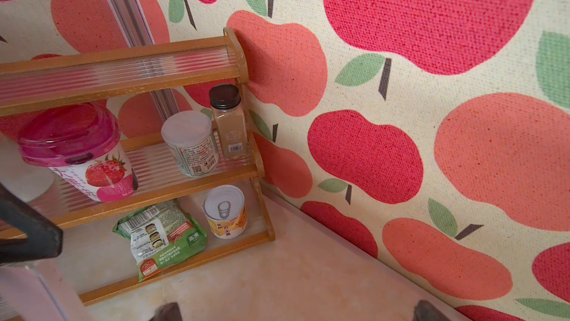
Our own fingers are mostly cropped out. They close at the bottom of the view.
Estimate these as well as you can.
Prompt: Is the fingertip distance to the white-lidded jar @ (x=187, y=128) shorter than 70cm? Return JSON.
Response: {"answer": true}

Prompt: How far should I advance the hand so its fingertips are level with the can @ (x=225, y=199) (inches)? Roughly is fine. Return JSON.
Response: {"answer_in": 13}

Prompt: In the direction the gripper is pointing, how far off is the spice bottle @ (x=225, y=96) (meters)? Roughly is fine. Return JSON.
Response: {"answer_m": 0.29}

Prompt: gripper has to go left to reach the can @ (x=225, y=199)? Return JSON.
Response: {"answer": true}

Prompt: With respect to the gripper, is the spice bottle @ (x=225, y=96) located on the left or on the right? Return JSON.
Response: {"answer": "left"}

